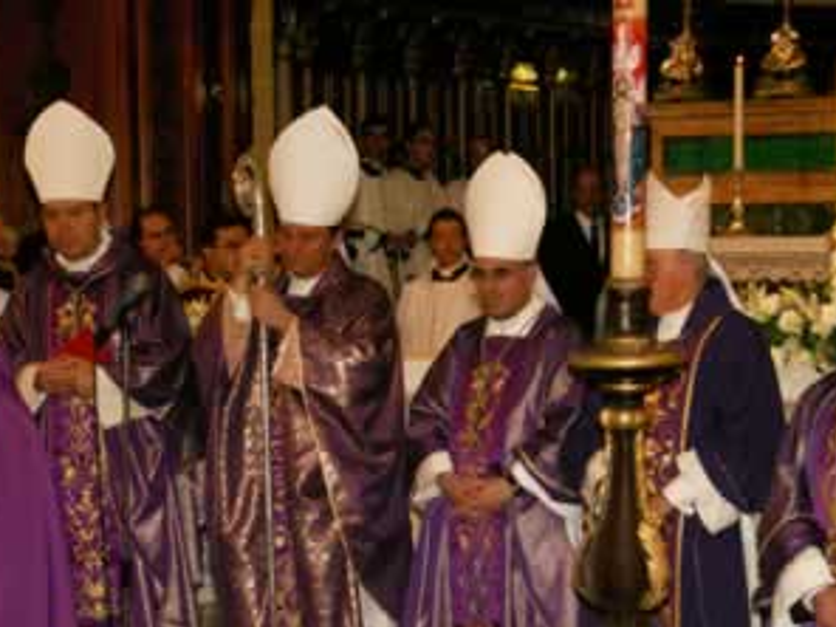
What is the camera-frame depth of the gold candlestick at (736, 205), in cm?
880.5
